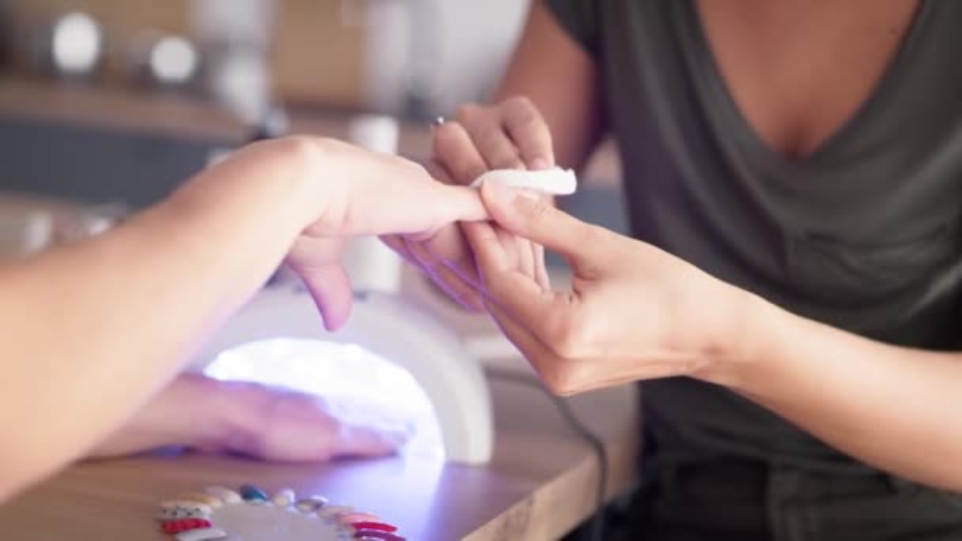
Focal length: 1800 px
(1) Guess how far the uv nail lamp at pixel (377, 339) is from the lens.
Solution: The z-distance from the camera to the uv nail lamp at pixel (377, 339) is 109.0 centimeters.
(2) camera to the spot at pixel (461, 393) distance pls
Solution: The camera is separated from the spot at pixel (461, 393) by 109.1 centimeters.
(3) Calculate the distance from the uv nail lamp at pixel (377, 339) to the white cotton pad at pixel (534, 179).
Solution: Taking depth into account, the uv nail lamp at pixel (377, 339) and the white cotton pad at pixel (534, 179) are 13.8 centimeters apart.
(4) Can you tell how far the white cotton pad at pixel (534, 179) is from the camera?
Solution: The white cotton pad at pixel (534, 179) is at a depth of 105.4 centimeters.
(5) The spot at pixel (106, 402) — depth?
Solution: In this image, the depth of the spot at pixel (106, 402) is roughly 82.8 centimeters.
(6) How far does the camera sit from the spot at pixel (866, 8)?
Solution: Measured from the camera, the spot at pixel (866, 8) is 125.0 centimeters away.
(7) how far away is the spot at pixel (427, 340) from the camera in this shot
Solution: The distance between the lens and the spot at pixel (427, 340) is 109.1 centimeters.
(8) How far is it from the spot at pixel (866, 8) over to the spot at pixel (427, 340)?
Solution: Taking depth into account, the spot at pixel (866, 8) and the spot at pixel (427, 340) are 40.7 centimeters apart.
